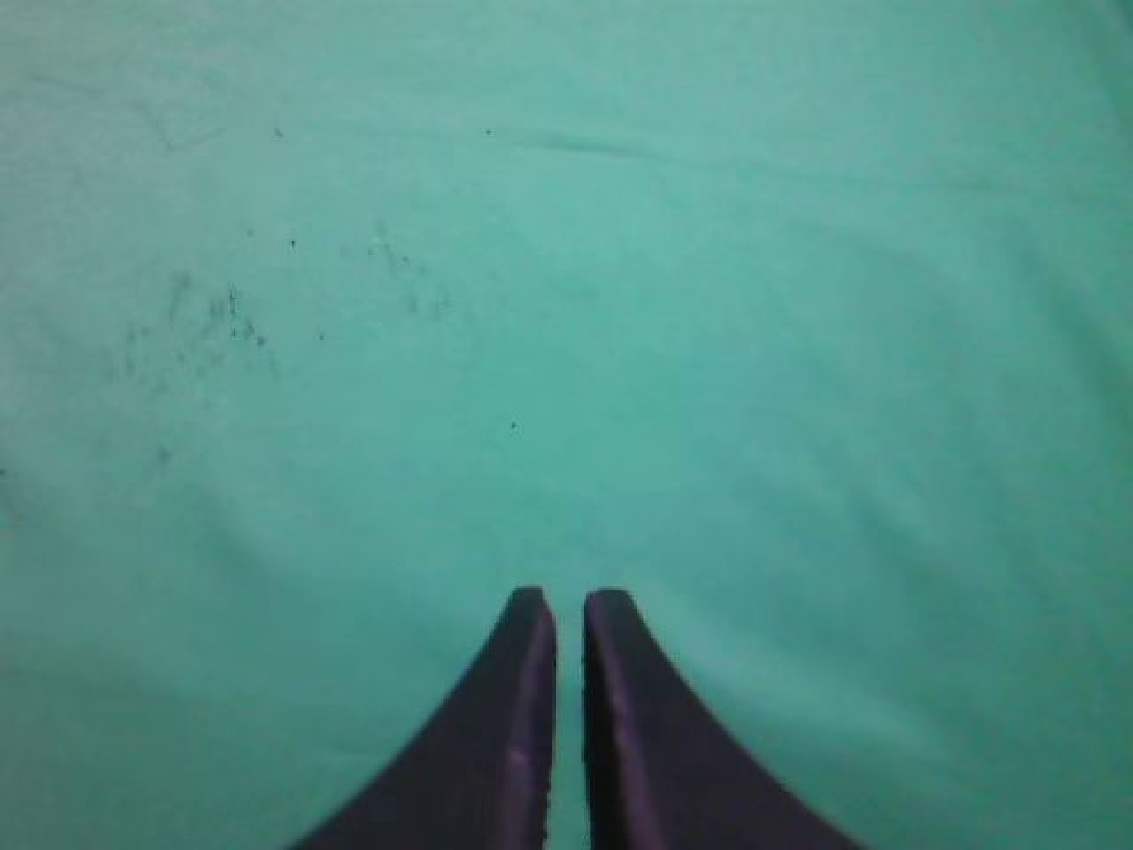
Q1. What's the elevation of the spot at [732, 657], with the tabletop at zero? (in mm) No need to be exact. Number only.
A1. 0

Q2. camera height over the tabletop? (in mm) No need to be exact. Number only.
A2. 288

